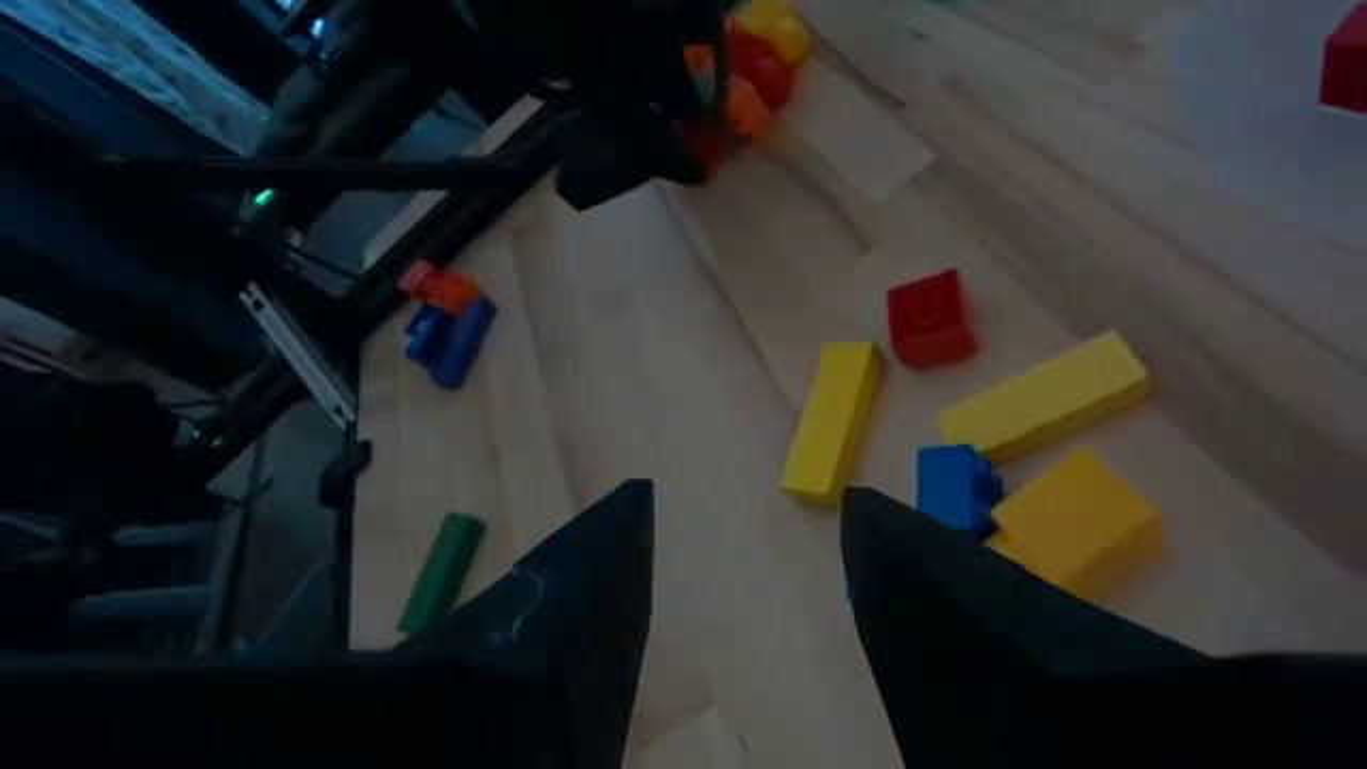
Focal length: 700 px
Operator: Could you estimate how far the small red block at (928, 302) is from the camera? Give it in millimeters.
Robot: about 296mm
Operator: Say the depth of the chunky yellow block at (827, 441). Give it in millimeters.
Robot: about 301mm
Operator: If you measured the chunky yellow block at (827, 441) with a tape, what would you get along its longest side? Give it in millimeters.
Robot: about 76mm
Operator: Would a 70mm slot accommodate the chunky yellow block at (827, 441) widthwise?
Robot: yes
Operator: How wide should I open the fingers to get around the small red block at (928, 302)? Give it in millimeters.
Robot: about 32mm
